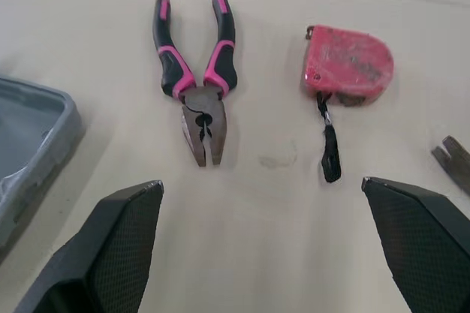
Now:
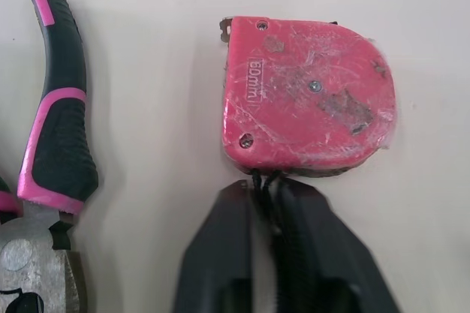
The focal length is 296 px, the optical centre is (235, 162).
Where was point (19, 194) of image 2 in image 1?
[207, 75]
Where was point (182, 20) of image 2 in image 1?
[286, 25]
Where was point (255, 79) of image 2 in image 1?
[324, 52]
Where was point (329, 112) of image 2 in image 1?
[359, 70]
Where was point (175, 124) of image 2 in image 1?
[276, 70]
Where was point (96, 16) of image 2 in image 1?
[240, 15]
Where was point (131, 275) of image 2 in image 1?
[247, 124]
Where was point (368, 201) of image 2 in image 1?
[370, 121]
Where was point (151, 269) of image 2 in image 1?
[256, 124]
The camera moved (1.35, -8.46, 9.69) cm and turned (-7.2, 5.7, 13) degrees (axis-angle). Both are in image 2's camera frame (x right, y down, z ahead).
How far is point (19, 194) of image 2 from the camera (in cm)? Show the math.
Same point in image 1: (207, 75)
Lens distortion: small
Without the rotation = (207, 75) rotated by (7.2, -5.7, -13) degrees = (151, 44)
Shift in y = 44 - 194 = -150 px
Pixels from centre = 44 - 162 = -118 px
Depth = (focal length · move down - pixels from centre · move ahead) / shift = (296 · (-8.46) - (-118) · 9.69) / (-150) = (-2504.16 - (-1143.42)) / (-150) = -1360.74 / (-150) = 9.1 cm
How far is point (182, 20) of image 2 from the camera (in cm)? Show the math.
Same point in image 1: (286, 25)
Lens distortion: small
Without the rotation = (286, 25) rotated by (7.2, -5.7, -13) degrees = (220, -27)
Shift in y = -27 - 20 = -47 px
Pixels from centre = -27 - 162 = -189 px
Depth = (focal length · move down - pixels from centre · move ahead) / shift = (296 · (-8.46) - (-189) · 9.69) / (-47) = (-2504.16 - (-1831.41)) / (-47) = -672.75 / (-47) = 14.3 cm
